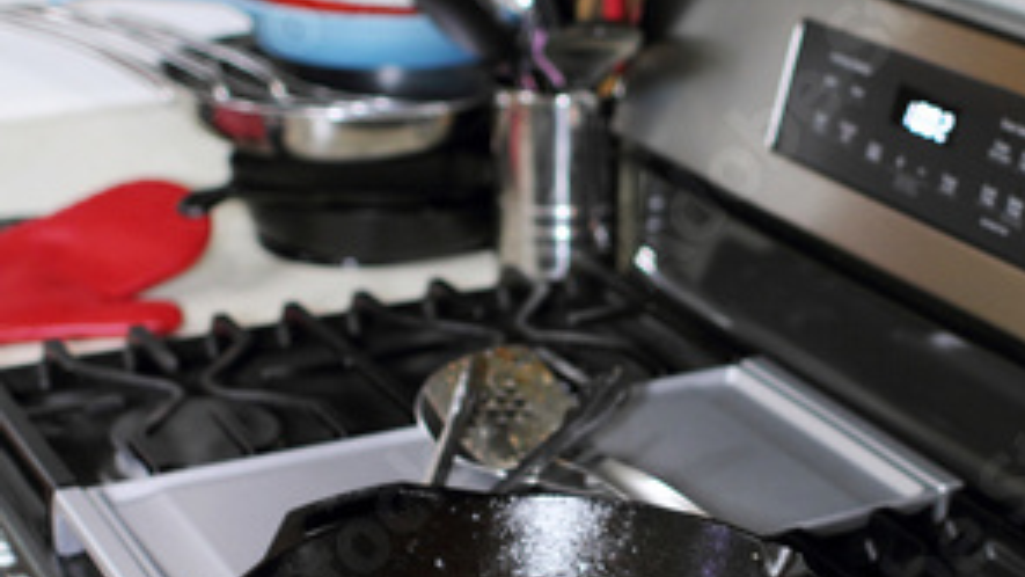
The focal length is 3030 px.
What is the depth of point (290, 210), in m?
2.156
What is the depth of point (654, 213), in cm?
204.2
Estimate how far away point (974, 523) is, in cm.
164.4
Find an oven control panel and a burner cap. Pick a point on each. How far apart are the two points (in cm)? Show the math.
Oven control panel: pixel (936, 144), depth ≈ 171.7 cm
Burner cap: pixel (189, 436), depth ≈ 176.2 cm
Difference in the image plane ≈ 46.0 cm
Depth difference = 176.2 - 171.7 = 4.5 cm
Distance = sqrt(difference in the image plane^2 + depth difference^2) = sqrt(46.0^2 + 4.5^2) = 46.2 cm
